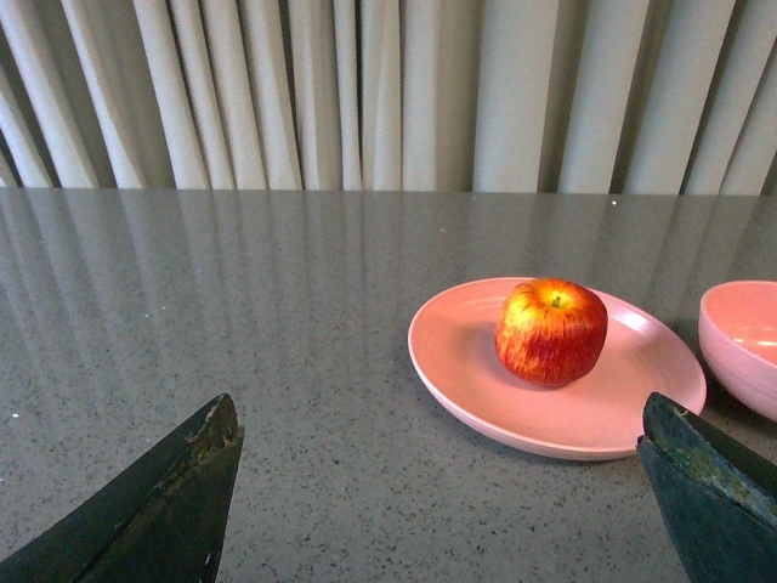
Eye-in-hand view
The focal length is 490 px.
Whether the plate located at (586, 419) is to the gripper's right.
Yes.
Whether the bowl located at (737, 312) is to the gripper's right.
Yes.
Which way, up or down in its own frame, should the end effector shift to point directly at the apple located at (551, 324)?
The gripper should go down.
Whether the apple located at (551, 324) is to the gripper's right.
Yes.
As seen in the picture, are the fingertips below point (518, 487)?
No.
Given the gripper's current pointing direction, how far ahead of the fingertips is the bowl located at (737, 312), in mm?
231 mm along the approach axis.
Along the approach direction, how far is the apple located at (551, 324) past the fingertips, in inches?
Looks like 6.7 in.
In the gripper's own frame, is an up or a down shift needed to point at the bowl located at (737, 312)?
The gripper should go down.
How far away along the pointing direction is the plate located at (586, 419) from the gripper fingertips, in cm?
Close to 14.6 cm.
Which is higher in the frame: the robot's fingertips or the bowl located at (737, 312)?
The bowl located at (737, 312) is higher in the frame.
